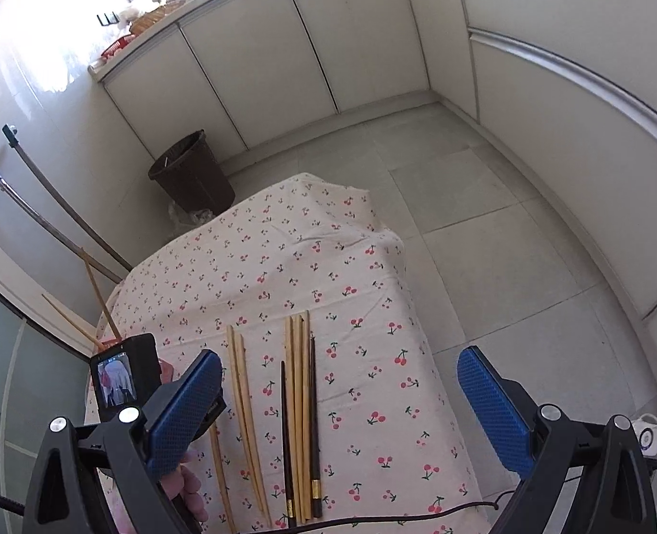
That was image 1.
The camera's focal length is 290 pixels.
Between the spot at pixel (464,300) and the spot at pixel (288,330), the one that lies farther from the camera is the spot at pixel (464,300).
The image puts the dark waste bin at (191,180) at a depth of 920 mm.
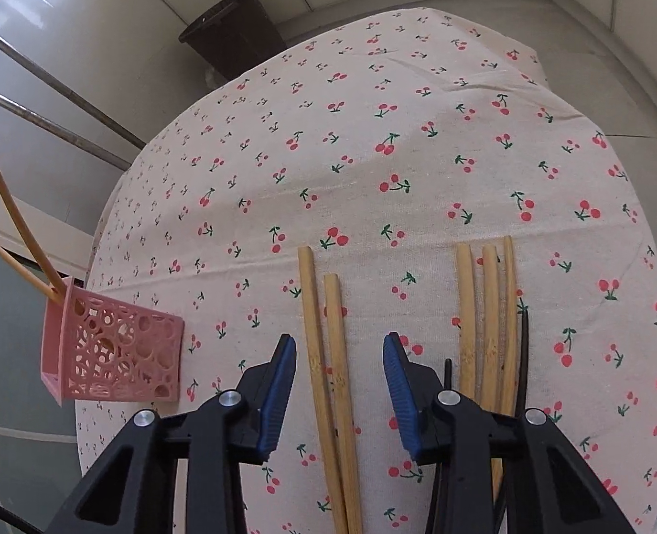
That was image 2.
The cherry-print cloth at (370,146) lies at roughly 175 mm from the camera.
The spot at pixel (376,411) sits 133 mm from the camera.
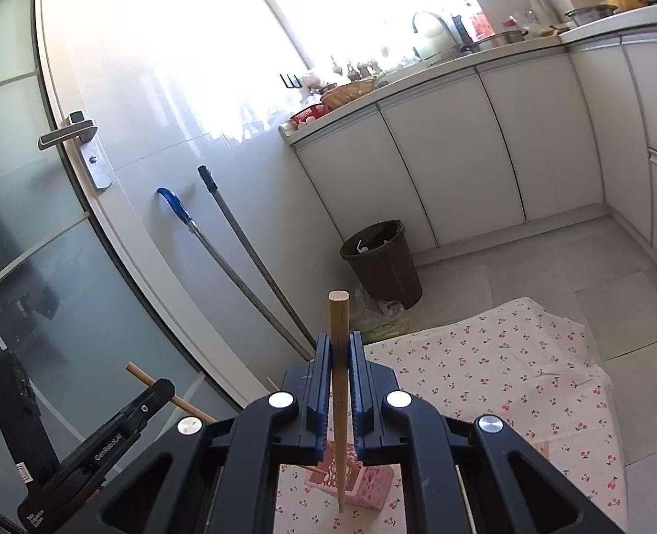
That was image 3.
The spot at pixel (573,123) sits 710 mm from the camera.
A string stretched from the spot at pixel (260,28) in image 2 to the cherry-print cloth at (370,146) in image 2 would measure 744 mm.
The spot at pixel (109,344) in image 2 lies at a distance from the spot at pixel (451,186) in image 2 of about 232 mm.
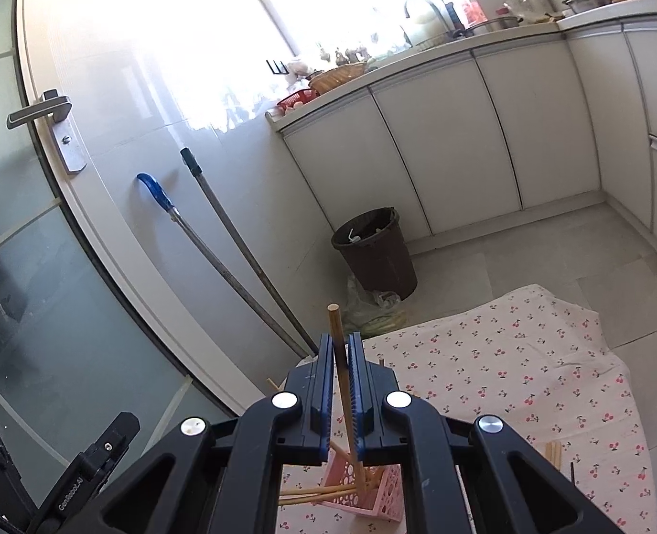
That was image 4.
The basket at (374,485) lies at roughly 260 mm from the camera.
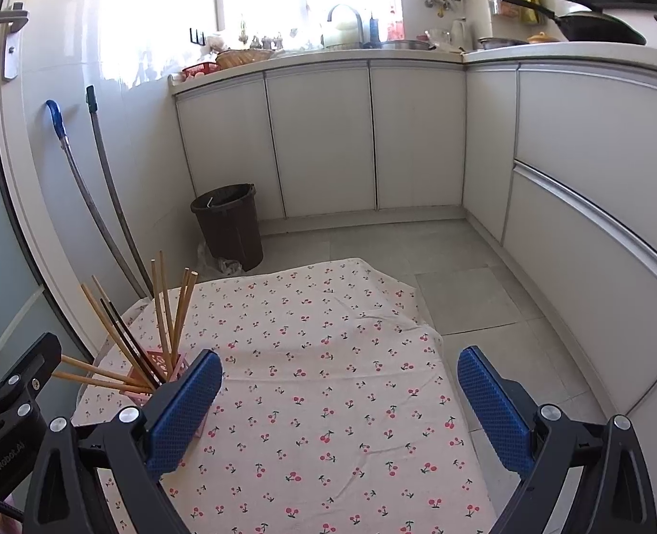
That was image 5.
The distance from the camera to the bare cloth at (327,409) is 345 mm.
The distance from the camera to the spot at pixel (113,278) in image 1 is 614 mm.
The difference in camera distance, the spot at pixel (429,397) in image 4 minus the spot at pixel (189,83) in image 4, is -309 mm.
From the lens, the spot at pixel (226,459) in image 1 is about 272 mm away.
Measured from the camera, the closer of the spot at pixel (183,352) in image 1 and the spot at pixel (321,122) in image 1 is the spot at pixel (183,352) in image 1.
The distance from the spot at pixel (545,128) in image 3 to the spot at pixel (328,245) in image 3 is 1012 mm.
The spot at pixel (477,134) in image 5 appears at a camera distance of 965 mm.
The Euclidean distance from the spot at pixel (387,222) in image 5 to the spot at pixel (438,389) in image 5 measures 1043 mm.
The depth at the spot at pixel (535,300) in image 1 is 497 mm.
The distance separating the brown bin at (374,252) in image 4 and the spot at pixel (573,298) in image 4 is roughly 666 mm.
